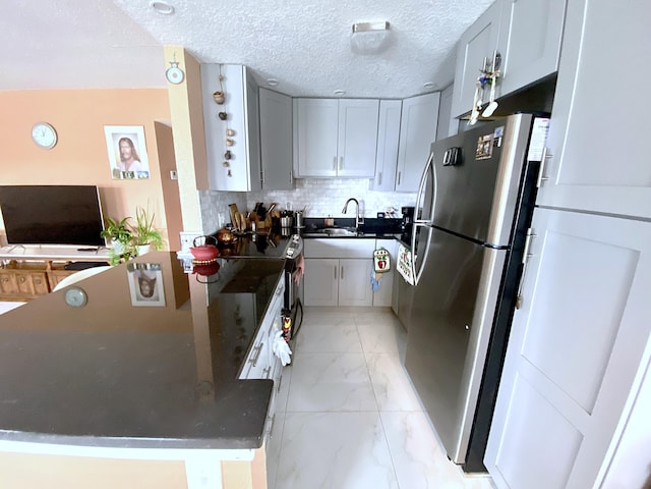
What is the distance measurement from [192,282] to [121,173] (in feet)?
8.24

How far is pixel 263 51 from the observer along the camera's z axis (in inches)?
66.4

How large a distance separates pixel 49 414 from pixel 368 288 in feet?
8.27

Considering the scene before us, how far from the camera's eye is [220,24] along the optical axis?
139cm

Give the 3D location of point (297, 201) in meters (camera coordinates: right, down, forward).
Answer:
(-0.34, -0.52, 3.11)

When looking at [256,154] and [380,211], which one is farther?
[380,211]

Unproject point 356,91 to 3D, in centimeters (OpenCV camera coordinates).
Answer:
(29, -143, 242)

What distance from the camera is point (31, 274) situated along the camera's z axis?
288cm

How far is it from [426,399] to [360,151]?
2270mm

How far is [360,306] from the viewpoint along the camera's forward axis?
288cm

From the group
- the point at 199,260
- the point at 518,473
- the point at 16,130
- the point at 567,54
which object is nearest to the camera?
the point at 567,54

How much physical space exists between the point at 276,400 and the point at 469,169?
176cm

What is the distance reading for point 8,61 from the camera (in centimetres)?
203

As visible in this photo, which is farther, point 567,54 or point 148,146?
point 148,146

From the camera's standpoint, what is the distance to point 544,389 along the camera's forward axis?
3.11 feet

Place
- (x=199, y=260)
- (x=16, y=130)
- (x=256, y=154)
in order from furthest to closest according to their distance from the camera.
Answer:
(x=16, y=130) → (x=256, y=154) → (x=199, y=260)

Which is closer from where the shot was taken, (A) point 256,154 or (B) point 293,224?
(A) point 256,154

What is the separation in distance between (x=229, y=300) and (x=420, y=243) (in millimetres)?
1189

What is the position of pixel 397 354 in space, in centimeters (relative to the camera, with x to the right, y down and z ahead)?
(62, 95, 224)

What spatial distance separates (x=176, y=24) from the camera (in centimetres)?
139

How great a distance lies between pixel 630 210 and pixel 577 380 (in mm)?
544

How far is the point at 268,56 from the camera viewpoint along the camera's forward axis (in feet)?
5.76

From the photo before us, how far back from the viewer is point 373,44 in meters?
1.56
